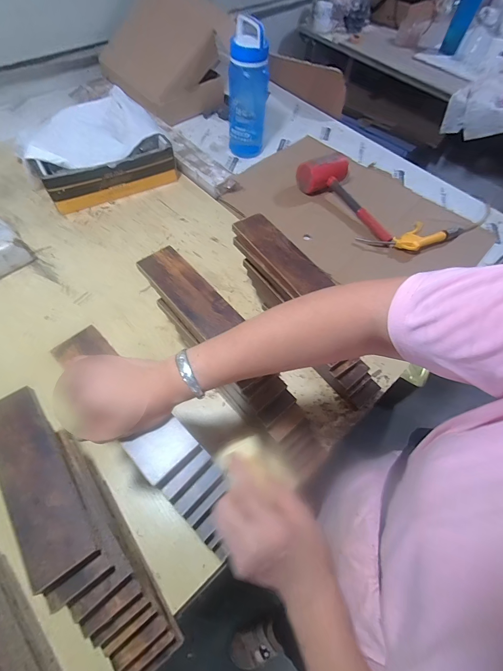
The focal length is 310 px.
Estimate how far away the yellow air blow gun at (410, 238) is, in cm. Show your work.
Opposite edges: (356, 240), (463, 229)
Physical span ≈ 26.8 cm
Apparent span = √((463 − 356)² + (240 − 229)²) = 108 px
Depth = focal length × physical span / apparent span = 310 × 26.8 / 108 = 76.9 cm
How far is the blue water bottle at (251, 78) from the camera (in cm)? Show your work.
Opposite edges: (248, 15), (248, 158)
Physical span ≈ 37.6 cm
Apparent span = 158 − 15 = 143 px
Depth = focal length × physical span / apparent span = 310 × 37.6 / 143 = 81.5 cm
